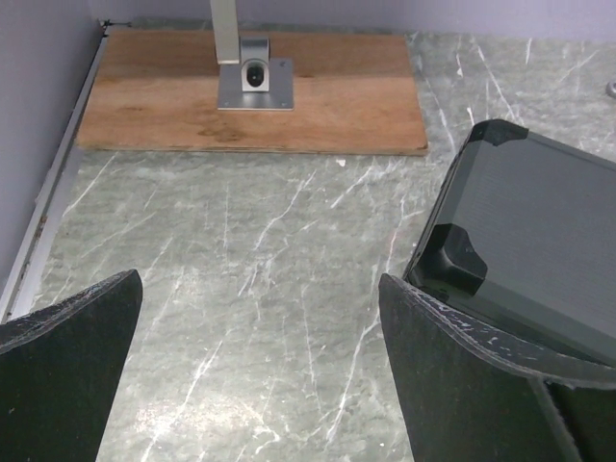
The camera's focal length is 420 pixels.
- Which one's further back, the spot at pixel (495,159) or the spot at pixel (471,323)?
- the spot at pixel (495,159)
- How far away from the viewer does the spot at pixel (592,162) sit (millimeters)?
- 426 mm
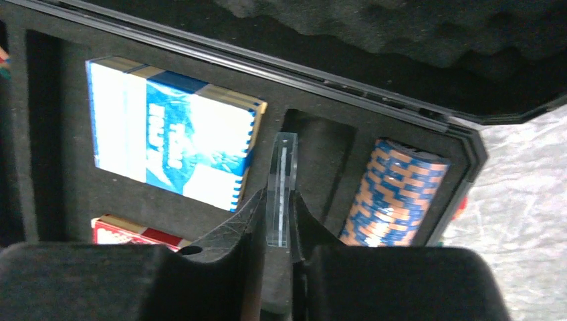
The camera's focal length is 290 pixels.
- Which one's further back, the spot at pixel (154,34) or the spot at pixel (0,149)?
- the spot at pixel (0,149)
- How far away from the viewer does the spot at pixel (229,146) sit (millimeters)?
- 153 mm
